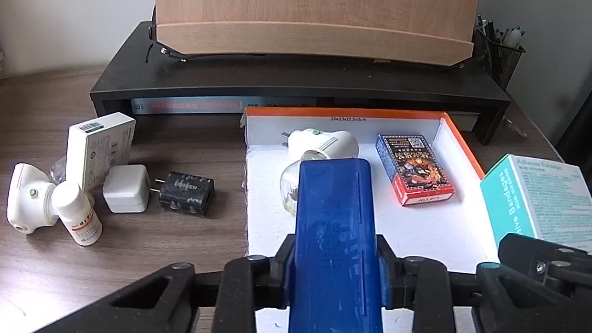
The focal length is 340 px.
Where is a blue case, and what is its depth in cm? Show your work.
Position in the image: (335, 241)
Edge pixels: (294, 249), (377, 249)
Size in the image = 377 - 294 = 83 px
Real size ~ 3.0 cm
Depth = focal length * real size / size in the image = 340 * 3.0 / 83 = 12.3 cm
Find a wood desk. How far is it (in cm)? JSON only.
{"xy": [84, 264], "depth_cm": 23.3}
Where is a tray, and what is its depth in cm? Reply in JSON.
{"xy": [433, 232], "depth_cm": 31.7}
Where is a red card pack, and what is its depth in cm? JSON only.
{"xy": [413, 168], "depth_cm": 34.9}
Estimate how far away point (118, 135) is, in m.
0.28
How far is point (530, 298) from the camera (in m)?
0.08
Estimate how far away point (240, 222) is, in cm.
29.7
